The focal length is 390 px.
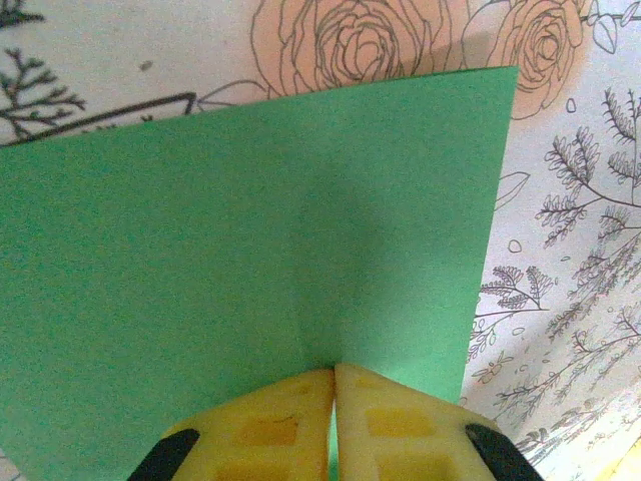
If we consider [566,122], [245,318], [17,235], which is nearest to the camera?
[17,235]

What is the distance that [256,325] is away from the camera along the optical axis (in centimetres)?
7.5

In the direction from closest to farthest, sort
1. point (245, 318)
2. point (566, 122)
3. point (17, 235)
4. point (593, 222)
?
point (17, 235) < point (245, 318) < point (566, 122) < point (593, 222)

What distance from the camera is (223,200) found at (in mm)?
61

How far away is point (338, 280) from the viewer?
0.08m

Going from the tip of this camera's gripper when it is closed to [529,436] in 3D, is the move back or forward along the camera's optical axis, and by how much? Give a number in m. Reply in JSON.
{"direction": "forward", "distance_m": 0.081}

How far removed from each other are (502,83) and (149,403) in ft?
0.30

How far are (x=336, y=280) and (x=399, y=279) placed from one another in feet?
0.05

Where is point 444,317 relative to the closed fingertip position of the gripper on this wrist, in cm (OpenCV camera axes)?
(2.9, -1.5, 0.6)

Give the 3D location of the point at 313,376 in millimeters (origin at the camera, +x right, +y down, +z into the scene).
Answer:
(-2, 29, 84)

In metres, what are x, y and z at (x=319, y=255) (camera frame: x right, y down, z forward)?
(-0.001, 0.003, 0.074)

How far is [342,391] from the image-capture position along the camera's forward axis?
0.249ft

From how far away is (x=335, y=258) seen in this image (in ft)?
0.25

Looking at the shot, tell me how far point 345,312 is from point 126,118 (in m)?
0.06

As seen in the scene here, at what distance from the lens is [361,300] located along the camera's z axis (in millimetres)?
84

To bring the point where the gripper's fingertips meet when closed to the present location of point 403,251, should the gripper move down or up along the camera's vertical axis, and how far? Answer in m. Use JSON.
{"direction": "up", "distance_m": 0.032}

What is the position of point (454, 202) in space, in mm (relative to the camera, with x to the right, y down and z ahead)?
(28, -8, 83)

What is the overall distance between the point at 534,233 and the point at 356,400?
2.77 inches

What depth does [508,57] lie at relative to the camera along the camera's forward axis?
7.7cm

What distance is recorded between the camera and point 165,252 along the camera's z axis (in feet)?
0.20

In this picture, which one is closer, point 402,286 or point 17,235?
point 17,235

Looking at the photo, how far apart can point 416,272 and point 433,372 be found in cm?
3.8

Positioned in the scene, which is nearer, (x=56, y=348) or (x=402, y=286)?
(x=56, y=348)

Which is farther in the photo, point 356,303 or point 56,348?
point 356,303

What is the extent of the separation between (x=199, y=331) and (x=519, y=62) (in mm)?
82

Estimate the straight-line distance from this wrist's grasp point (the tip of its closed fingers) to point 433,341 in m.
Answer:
0.03

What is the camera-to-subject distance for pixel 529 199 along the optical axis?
100 millimetres
